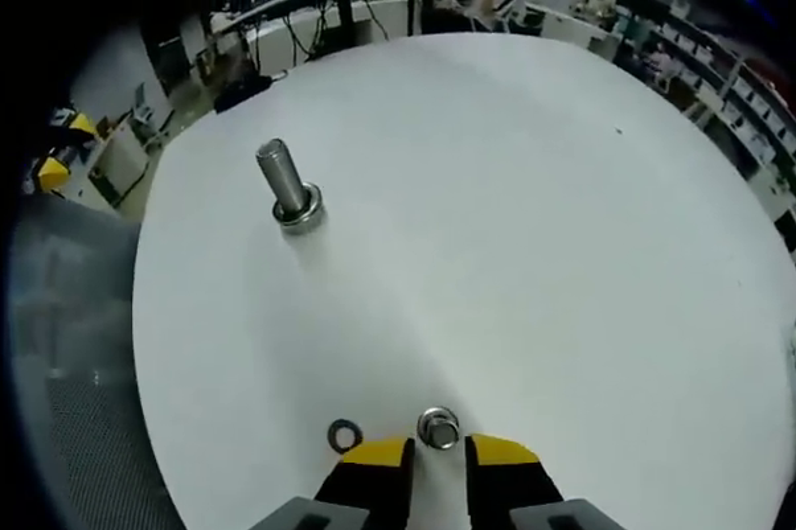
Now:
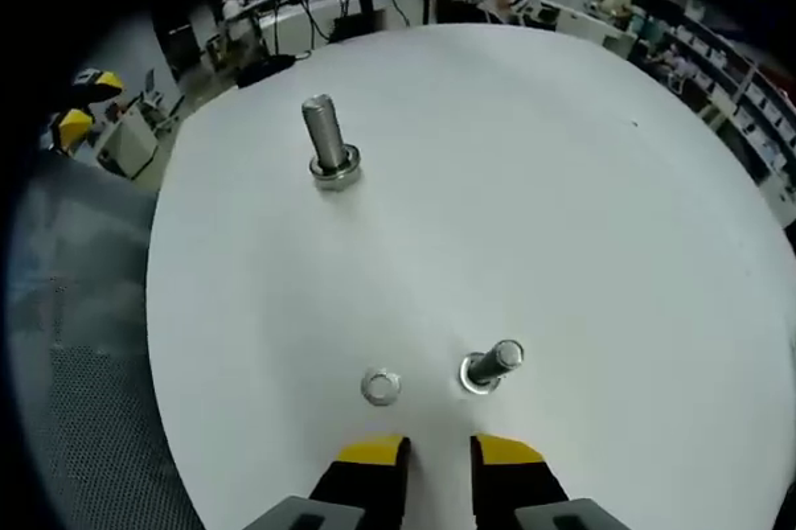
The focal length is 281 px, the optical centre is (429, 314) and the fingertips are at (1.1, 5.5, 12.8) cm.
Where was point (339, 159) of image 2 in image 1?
[300, 201]
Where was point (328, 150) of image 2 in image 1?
[288, 193]
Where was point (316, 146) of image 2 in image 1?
[275, 191]
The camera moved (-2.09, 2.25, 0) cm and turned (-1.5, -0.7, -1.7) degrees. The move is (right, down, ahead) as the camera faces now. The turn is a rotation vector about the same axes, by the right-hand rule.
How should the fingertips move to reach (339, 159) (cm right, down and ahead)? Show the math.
Match in image 1: (300, 201)
Lens distortion: too large to triangulate
Depth ≈ 15.9 cm
Right of the camera ≈ -6.0 cm
Down from the camera ≈ -10.3 cm
From the fingertips = (right, down, depth) − fingertips = (-6.0, -10.3, 15.9) − (1.1, 5.5, 12.8) = (-7.1, -15.8, 3.1) cm
Between the fingers? no
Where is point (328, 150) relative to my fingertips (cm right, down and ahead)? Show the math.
Match in image 1: (288, 193)
Lens distortion: too large to triangulate
Depth ≈ 14.9 cm
Right of the camera ≈ -6.5 cm
Down from the camera ≈ -10.5 cm
From the fingertips = (right, down, depth) − fingertips = (-6.5, -10.5, 14.9) − (1.1, 5.5, 12.8) = (-7.6, -16.0, 2.1) cm
Between the fingers? no
